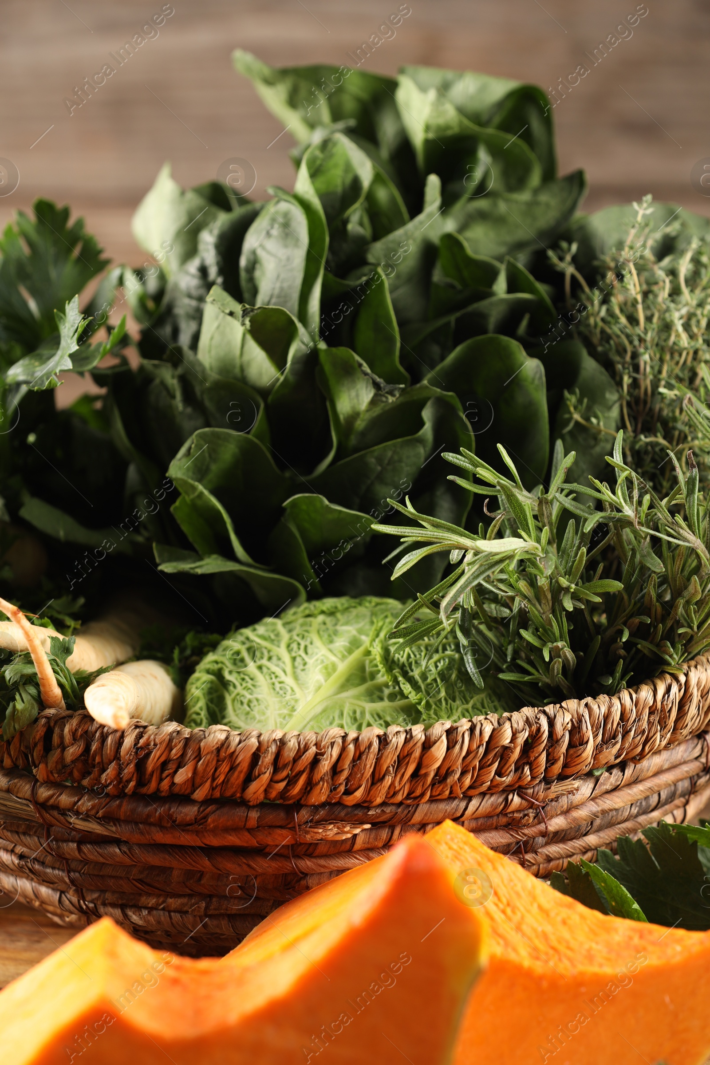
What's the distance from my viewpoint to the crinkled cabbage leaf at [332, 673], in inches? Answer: 20.6
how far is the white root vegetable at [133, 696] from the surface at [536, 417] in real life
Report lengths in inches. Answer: 9.5
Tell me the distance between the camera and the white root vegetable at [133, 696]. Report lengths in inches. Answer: 19.2
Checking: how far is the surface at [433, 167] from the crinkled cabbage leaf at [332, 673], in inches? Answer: 13.2
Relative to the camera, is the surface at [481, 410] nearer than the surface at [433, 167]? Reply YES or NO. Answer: YES
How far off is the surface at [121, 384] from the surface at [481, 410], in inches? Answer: 8.1
